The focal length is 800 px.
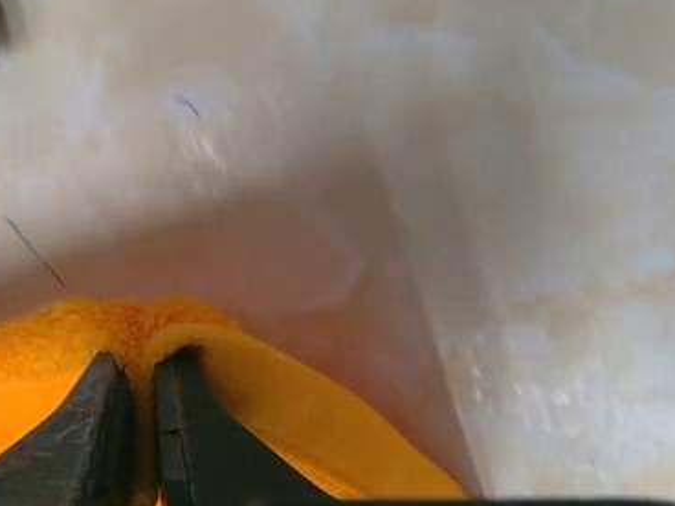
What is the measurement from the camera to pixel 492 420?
0.171 metres

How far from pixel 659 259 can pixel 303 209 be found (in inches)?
2.56

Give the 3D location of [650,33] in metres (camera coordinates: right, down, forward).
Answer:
(0.048, -0.034, 0.137)

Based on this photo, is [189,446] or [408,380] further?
[408,380]

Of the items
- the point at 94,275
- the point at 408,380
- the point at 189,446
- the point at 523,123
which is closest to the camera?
the point at 189,446

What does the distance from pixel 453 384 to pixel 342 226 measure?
40 millimetres

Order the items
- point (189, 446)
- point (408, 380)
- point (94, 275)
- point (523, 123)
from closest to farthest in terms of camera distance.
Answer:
1. point (189, 446)
2. point (523, 123)
3. point (408, 380)
4. point (94, 275)

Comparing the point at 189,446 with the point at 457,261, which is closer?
the point at 189,446

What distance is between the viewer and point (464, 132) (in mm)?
152

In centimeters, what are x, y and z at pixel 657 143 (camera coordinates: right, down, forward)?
(5.1, -1.8, 14.2)

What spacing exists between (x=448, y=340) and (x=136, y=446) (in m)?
0.070

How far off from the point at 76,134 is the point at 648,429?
5.33 inches

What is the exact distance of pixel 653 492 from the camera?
0.540ft

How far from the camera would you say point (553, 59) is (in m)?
0.142

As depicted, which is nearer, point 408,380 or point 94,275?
point 408,380

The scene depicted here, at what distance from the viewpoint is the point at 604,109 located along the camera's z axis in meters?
0.143

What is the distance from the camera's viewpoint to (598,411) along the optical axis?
0.533ft

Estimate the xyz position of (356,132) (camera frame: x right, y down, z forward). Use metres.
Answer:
(0.003, -0.023, 0.159)

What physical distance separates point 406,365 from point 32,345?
0.092 meters

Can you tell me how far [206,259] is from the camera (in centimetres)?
18.2

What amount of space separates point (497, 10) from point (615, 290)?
54mm

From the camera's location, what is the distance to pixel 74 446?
3.56 inches

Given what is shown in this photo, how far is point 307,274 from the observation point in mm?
174
